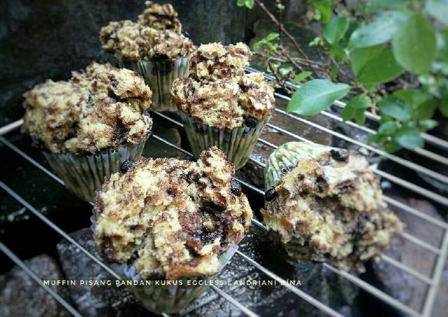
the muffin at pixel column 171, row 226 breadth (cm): 7
